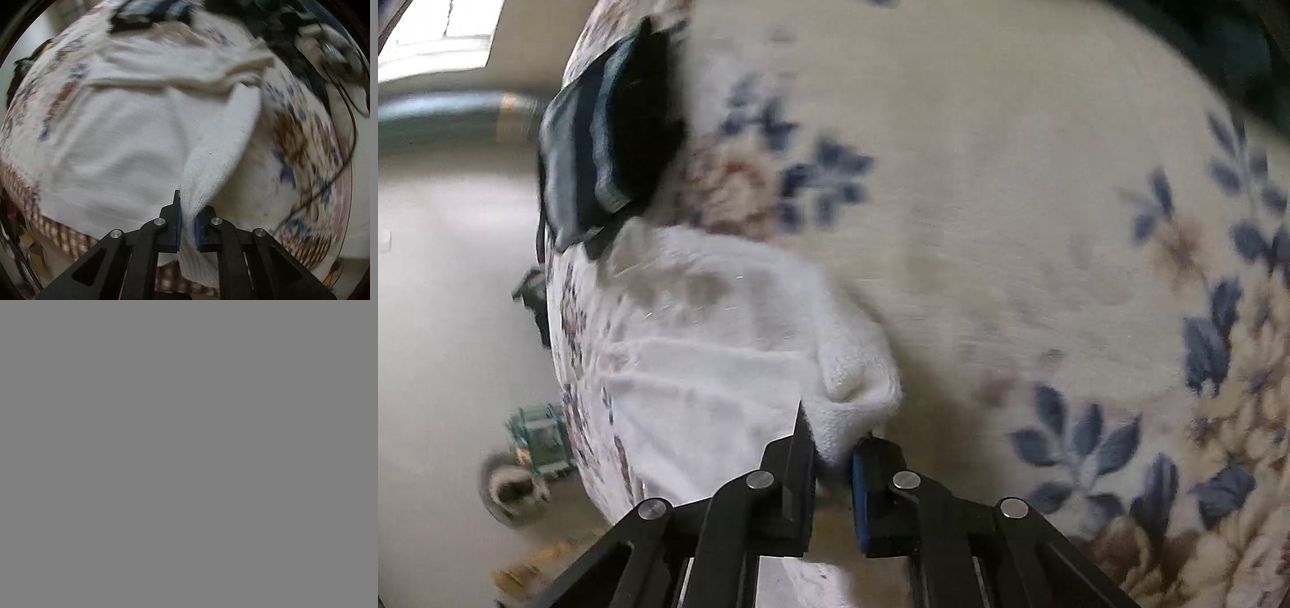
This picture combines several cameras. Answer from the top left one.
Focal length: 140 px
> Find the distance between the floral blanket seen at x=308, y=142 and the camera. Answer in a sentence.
I'd say 7.2 in.
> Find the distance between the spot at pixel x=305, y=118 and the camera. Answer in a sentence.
I'd say 7.9 in.
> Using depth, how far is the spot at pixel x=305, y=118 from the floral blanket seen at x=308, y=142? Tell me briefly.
2.3 in or so.
